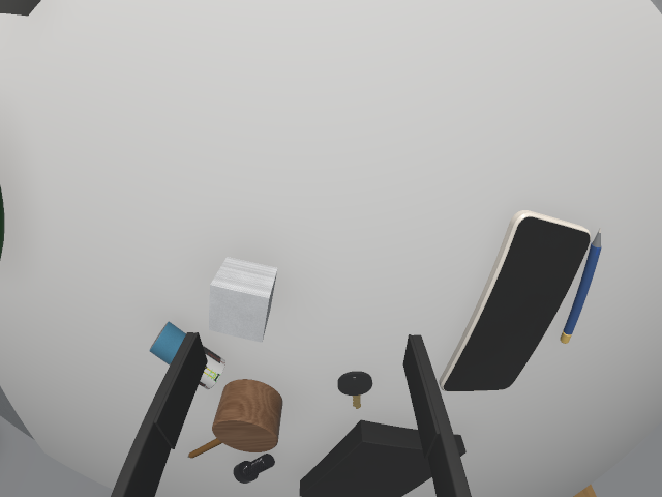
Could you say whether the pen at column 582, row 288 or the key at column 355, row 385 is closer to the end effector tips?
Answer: the key
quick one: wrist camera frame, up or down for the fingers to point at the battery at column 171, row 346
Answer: down
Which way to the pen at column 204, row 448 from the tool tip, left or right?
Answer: left
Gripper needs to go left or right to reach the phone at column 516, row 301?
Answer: right
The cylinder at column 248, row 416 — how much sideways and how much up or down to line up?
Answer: left by 4.7 centimeters, then down by 11.3 centimeters
